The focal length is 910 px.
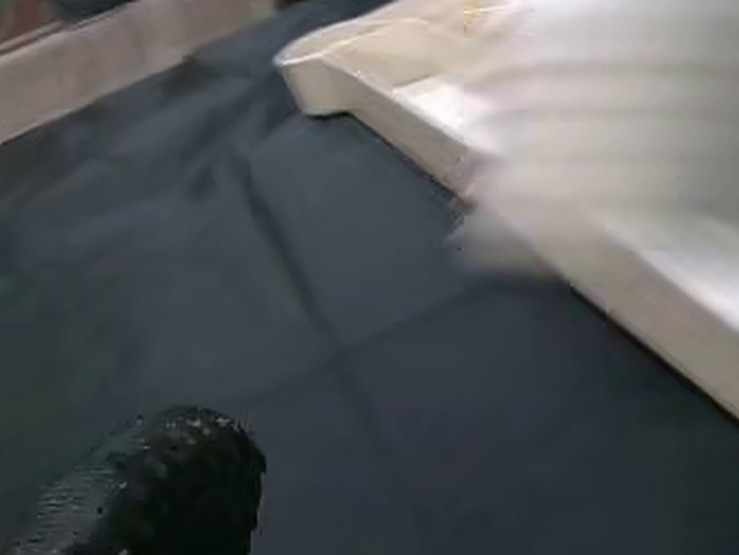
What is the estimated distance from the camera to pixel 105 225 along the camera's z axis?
490 mm

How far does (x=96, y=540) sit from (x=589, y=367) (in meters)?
0.17

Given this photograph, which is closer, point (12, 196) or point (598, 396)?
point (598, 396)

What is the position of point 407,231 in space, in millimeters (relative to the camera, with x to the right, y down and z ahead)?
(16, -17, 345)

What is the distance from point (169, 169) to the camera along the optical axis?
0.53 meters

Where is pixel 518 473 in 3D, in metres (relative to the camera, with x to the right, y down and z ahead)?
(0.035, 0.045, 0.205)

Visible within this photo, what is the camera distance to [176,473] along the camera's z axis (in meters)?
0.08

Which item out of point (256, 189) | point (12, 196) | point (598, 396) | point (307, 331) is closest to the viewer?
point (598, 396)

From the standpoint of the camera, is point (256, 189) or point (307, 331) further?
point (256, 189)

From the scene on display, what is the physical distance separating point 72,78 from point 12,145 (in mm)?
468

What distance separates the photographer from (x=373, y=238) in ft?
1.16

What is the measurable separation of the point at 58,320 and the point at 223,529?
0.33 metres

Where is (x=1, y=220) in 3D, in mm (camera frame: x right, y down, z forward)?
(-218, -33, 579)

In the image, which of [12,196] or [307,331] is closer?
[307,331]

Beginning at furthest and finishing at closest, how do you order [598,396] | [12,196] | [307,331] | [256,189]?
1. [12,196]
2. [256,189]
3. [307,331]
4. [598,396]

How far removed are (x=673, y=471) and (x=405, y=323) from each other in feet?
0.39

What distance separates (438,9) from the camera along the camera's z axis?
1.607ft

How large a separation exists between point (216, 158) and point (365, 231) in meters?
0.18

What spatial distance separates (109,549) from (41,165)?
63.7 cm

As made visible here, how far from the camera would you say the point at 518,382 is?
0.773 feet

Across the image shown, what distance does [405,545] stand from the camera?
0.20 metres

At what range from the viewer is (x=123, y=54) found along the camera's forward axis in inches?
47.36

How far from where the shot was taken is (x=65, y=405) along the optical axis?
0.33 m
